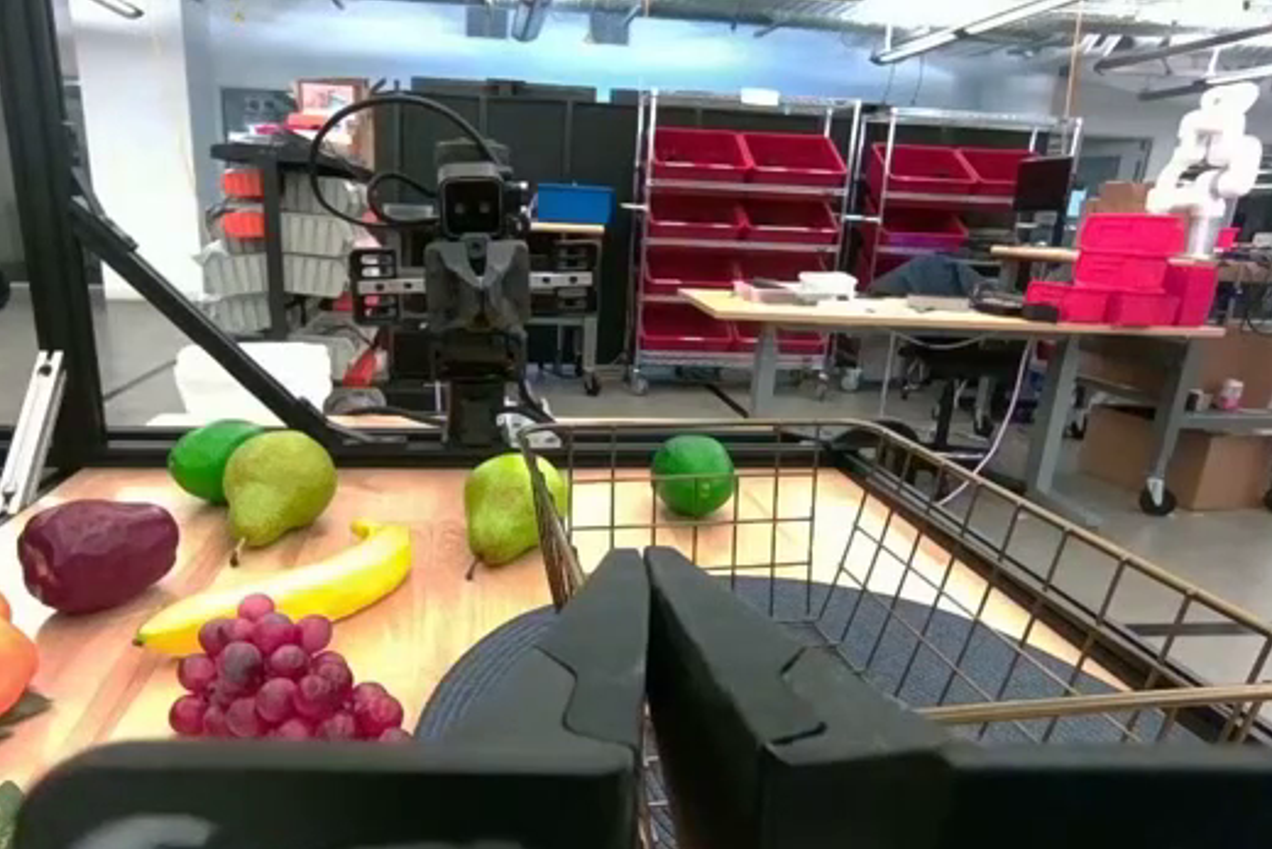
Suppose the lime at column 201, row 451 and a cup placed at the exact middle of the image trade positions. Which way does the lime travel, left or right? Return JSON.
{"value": "right"}
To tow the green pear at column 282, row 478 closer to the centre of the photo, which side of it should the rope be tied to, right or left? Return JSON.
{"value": "right"}
